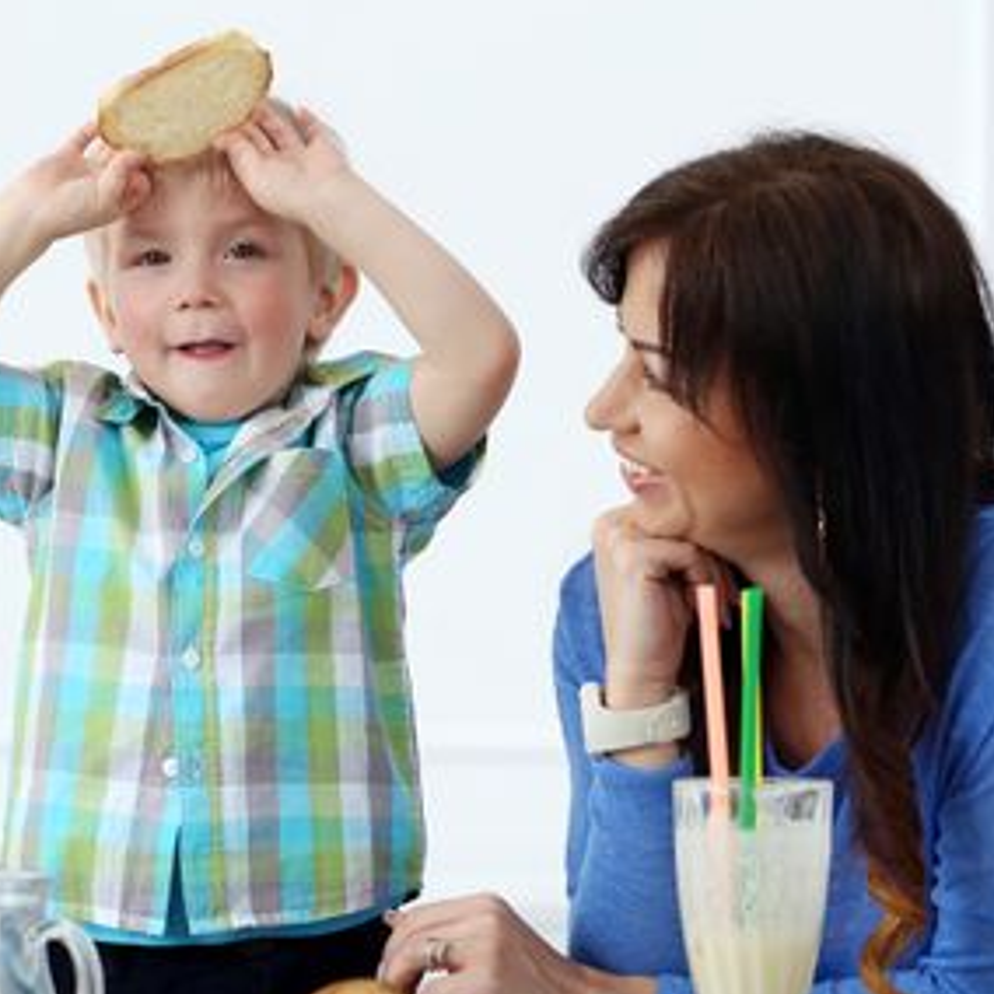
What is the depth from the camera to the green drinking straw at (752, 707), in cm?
226.1
